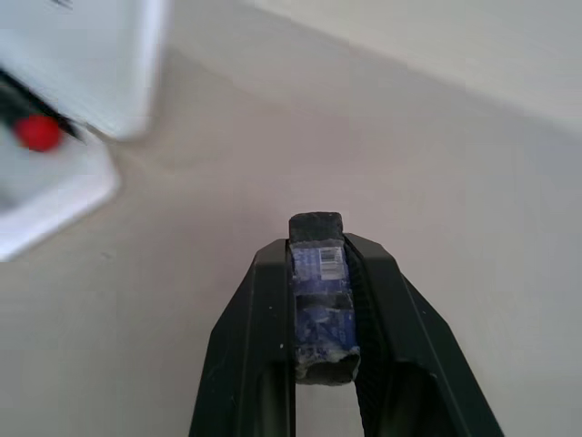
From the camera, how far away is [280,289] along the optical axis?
0.230ft

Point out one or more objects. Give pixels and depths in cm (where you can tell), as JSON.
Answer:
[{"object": "table", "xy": [472, 228]}, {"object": "small dark blue-labelled block", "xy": [320, 305], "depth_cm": 7.4}]

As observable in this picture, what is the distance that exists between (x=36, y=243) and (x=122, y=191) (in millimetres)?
40

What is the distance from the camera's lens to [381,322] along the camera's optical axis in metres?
0.062

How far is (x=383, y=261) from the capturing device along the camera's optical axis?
0.077 metres

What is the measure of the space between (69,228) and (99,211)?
1.4 cm

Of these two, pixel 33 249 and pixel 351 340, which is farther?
pixel 33 249

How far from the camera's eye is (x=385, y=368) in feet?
0.191

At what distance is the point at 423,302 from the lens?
0.068 metres

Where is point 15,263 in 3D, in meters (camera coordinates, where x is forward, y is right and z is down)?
(0.140, -0.107, 0.018)

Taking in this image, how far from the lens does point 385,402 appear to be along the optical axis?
6.2cm

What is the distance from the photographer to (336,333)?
2.72 inches

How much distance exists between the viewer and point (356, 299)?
0.073m

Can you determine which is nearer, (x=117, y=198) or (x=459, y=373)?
(x=459, y=373)

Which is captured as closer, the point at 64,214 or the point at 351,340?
the point at 351,340

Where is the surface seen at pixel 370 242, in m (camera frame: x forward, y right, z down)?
(0.090, 0.021, 0.006)

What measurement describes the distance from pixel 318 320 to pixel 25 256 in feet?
0.433

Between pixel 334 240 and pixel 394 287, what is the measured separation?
23mm
